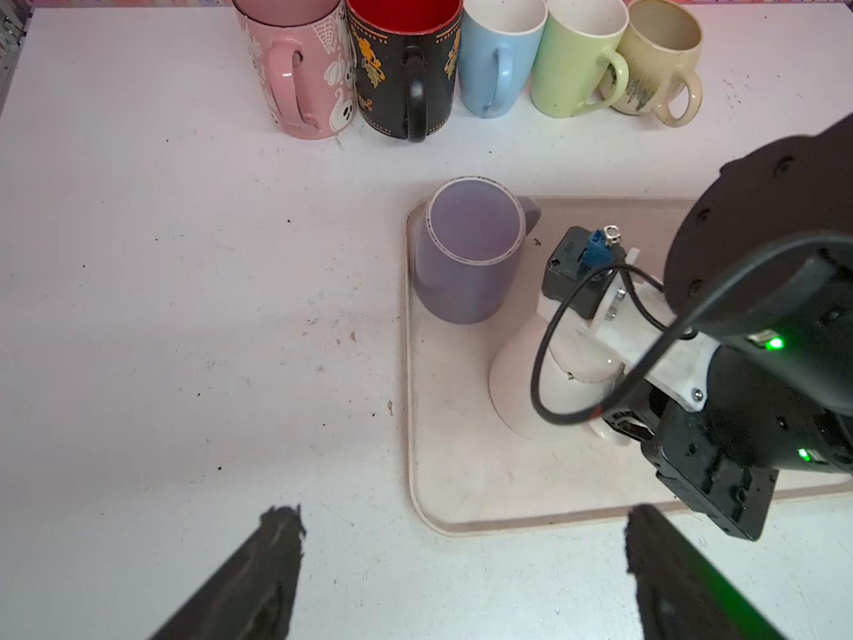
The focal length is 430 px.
**Cutting the print down the middle and keeping only the right piece, would you still have most of the light green mug @ (565,73)?**
yes

**Suppose the gripper picks items starting from the bottom of the frame and working up. Which of the purple mug @ (475,222) or the light green mug @ (565,73) does it pick second?**
the light green mug

**If y increases upward from the bottom of the image, is the y of the purple mug @ (475,222) minus the y of the light green mug @ (565,73) positive or negative?**
negative

